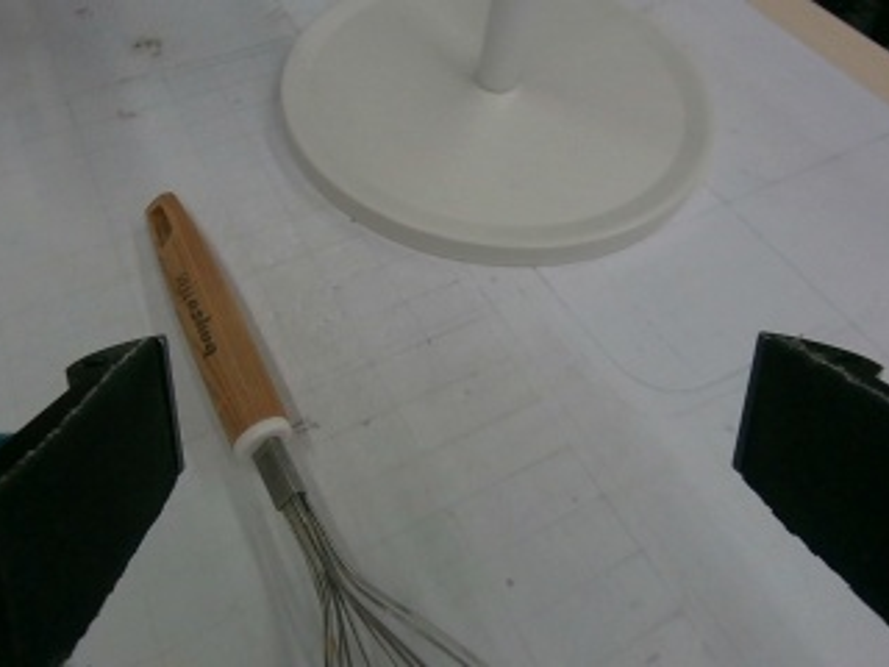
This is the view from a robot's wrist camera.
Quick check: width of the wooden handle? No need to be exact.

0.02 m

